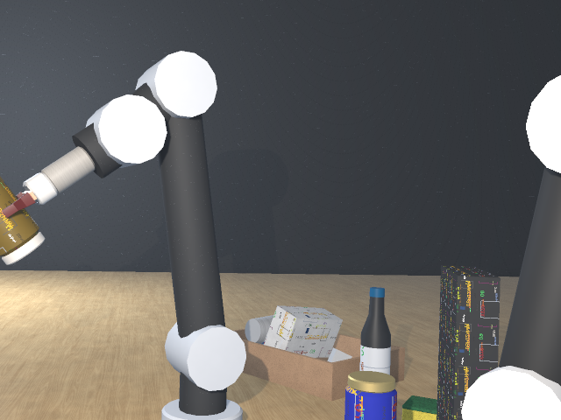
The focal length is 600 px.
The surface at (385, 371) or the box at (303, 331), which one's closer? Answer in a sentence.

That would be the surface at (385, 371).

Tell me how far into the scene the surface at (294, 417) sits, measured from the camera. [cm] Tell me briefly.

About 109.8 cm.

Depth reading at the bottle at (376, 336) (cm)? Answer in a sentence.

I'd estimate 118.8 cm.

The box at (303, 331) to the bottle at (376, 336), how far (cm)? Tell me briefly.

23.4 cm or so.

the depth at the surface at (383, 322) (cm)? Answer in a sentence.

I'd say 120.1 cm.

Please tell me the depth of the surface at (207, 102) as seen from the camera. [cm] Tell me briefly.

Close to 96.4 cm.

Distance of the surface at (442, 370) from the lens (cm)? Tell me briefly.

93.7 cm.

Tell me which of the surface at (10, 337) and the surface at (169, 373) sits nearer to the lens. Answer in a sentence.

The surface at (169, 373) is closer.

